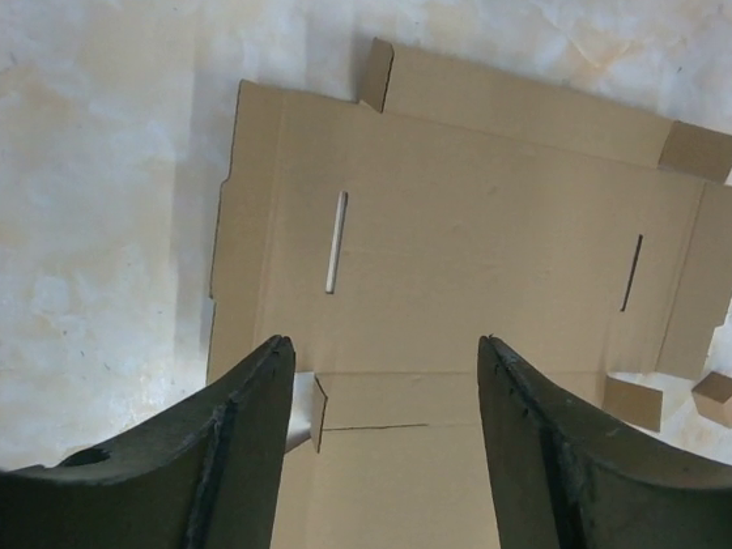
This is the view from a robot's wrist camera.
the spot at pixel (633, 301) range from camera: 35.3 centimeters
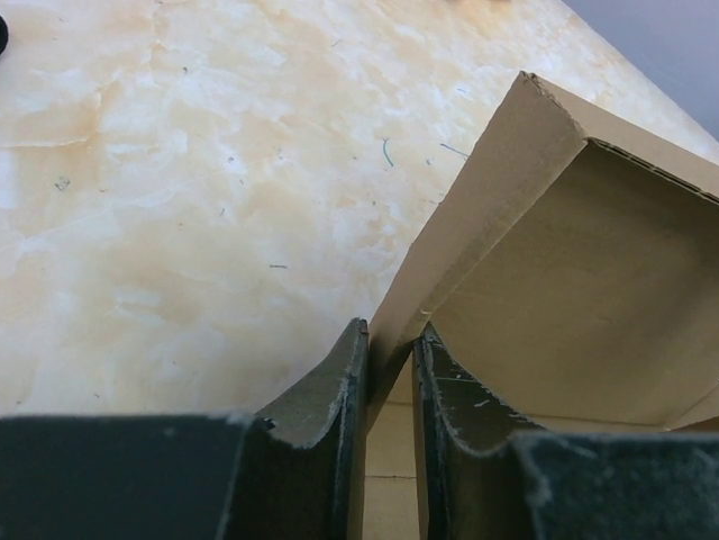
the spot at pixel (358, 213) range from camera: 23.8 centimeters
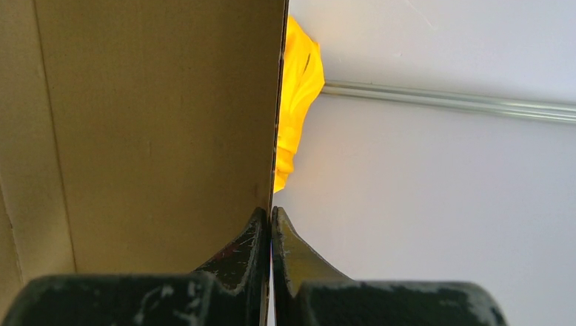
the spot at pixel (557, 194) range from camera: 61.3 centimeters
